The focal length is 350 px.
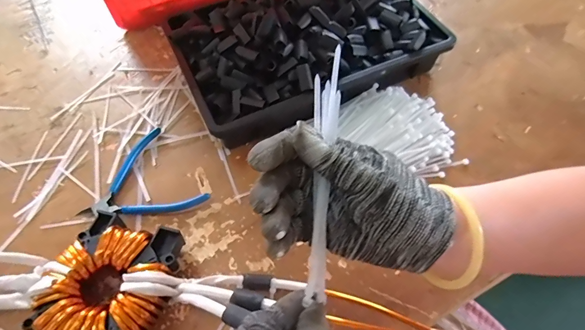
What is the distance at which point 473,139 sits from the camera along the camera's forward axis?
18.59 inches

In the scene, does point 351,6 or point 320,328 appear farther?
point 351,6

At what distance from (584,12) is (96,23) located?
86.6 centimetres

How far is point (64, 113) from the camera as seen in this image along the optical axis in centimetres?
50.3

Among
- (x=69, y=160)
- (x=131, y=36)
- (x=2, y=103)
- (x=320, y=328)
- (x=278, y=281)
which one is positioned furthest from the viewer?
(x=131, y=36)

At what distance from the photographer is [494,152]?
0.465 meters

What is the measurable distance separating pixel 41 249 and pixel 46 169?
4.71 inches

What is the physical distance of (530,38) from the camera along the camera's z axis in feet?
1.890

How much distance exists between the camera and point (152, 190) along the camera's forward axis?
1.429ft

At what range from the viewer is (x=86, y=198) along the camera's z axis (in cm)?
43.3

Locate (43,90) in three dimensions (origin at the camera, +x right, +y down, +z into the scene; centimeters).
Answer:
(-37.9, -11.3, 52.6)

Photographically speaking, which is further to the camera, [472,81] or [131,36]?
[131,36]

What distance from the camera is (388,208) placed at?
0.207 m

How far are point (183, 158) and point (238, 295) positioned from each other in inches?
8.64

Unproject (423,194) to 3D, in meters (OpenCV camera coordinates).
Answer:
(0.081, 0.018, 0.215)

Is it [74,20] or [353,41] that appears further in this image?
[74,20]

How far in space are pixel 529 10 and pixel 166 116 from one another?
653mm

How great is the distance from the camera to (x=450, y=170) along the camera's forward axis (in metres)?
0.449

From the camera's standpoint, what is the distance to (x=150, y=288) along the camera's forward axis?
0.326 m

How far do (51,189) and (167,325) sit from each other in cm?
23.7

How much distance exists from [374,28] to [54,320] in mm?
502

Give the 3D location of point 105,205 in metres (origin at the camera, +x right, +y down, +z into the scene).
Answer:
(-0.225, 0.049, 0.416)

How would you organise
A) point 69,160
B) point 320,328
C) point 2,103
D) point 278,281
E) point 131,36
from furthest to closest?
1. point 131,36
2. point 2,103
3. point 69,160
4. point 278,281
5. point 320,328
